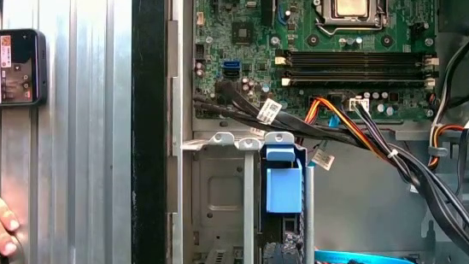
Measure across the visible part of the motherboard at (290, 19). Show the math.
Actual span ≈ 24.2 cm
Edges: (196, 19), (435, 19)
Apparent span = 435 − 196 = 239 px
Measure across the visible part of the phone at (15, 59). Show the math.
Actual span ≈ 7.7 cm
Edges: (14, 30), (17, 105)
Apparent span = √((17 − 14)² + (105 − 30)²) = 75 px
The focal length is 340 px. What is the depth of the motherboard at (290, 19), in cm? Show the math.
Distance from the camera = focal length × actual span / apparent span = 340 × 24.2 / 239 = 34.4 cm
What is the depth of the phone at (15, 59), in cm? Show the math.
Distance from the camera = focal length × actual span / apparent span = 340 × 7.7 / 75 = 34.9 cm
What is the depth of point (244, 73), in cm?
33.8
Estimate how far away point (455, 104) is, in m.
0.346
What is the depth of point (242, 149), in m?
0.198
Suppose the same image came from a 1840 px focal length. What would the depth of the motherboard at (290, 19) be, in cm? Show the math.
Distance from the camera = focal length × actual span / apparent span = 1840 × 24.2 / 239 = 186.3 cm
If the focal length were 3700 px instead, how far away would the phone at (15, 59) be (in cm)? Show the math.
Distance from the camera = focal length × actual span / apparent span = 3700 × 7.7 / 75 = 379.9 cm
